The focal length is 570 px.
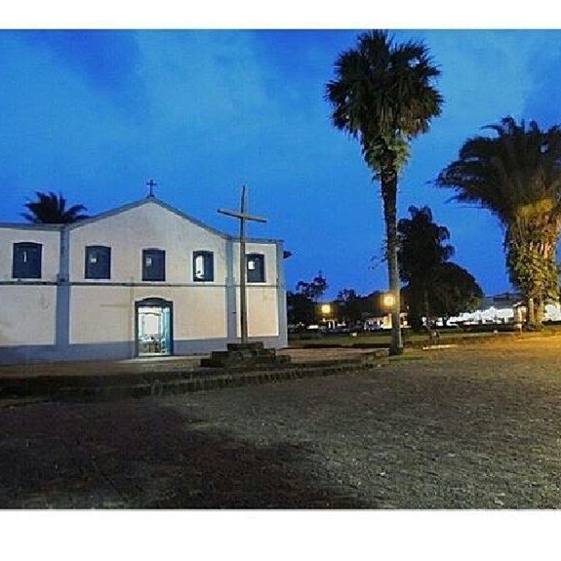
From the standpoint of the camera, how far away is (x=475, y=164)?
23389 mm

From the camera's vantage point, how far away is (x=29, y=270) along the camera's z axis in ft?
53.2

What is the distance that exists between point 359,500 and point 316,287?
51.7 m

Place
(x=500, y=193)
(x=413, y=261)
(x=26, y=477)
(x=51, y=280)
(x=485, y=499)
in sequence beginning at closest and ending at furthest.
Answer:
(x=485, y=499)
(x=26, y=477)
(x=51, y=280)
(x=500, y=193)
(x=413, y=261)

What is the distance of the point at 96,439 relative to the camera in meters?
5.36

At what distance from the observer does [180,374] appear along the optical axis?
9.79 metres

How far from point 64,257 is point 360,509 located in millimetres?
15045

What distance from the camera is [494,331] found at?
26.3m

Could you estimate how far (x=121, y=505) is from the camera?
3488 mm

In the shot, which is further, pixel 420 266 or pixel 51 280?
pixel 420 266

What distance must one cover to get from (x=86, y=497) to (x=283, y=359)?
334 inches

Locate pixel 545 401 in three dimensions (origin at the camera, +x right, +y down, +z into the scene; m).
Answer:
(3.17, 1.45, 6.76)

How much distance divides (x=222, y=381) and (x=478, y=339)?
12.7m

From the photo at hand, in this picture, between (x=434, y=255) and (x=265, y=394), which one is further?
(x=434, y=255)

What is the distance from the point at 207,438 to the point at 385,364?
27.2 ft

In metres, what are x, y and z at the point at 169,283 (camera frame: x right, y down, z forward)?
(-3.51, 0.09, 17.90)

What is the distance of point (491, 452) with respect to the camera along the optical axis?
4499mm

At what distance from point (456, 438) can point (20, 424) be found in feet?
15.2

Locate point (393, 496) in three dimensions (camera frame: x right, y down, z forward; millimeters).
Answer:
(707, 1346, 3549)

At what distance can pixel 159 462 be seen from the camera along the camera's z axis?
4.38m

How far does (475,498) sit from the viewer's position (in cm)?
349

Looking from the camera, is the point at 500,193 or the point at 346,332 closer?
the point at 500,193

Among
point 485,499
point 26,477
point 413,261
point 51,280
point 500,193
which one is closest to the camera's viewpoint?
point 485,499
